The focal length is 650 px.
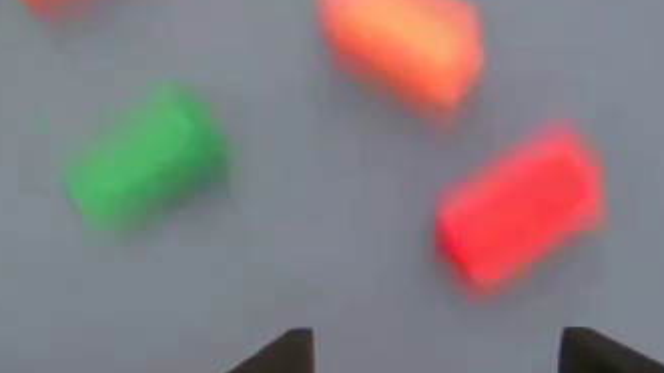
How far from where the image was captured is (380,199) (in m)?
0.260

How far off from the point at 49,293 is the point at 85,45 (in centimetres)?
10.2

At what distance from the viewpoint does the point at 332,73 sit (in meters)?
0.275

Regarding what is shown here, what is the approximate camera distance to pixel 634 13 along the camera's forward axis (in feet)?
0.921

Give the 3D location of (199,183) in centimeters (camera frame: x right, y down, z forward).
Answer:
(-5.2, -0.1, 26.3)

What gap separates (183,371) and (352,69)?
0.453 feet

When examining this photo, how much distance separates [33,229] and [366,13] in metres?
0.153

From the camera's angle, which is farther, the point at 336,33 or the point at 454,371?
the point at 336,33

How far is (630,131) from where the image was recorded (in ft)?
0.873

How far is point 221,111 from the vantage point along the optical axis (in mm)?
271

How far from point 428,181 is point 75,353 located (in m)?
0.151

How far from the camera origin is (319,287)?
25.1 cm

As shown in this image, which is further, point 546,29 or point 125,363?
point 546,29

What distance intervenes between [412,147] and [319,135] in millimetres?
38

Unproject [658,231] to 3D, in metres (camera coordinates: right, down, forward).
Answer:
(0.133, 0.018, 0.254)

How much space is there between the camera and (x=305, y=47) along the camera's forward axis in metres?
0.278

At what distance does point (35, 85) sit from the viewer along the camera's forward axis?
0.898ft

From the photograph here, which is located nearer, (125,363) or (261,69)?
(125,363)

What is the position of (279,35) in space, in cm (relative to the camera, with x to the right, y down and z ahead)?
(-2.1, -6.2, 27.9)

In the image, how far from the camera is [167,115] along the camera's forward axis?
25.0cm

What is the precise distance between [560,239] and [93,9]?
8.42 inches
